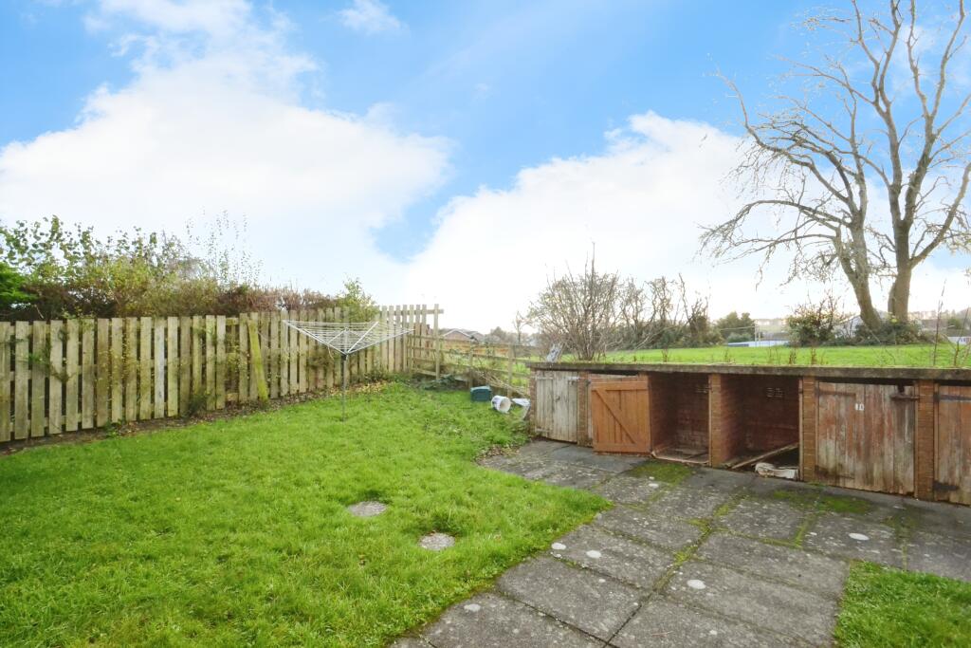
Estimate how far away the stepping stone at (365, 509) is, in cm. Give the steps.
Opposite edges: (347, 509), (386, 509)
Real size: about 37.0 cm
Size in the image = 386 - 347 = 39 px
Focal length: about 400 px
Depth = focal length * real size / size in the image = 400 * 37.0 / 39 = 379.5 cm
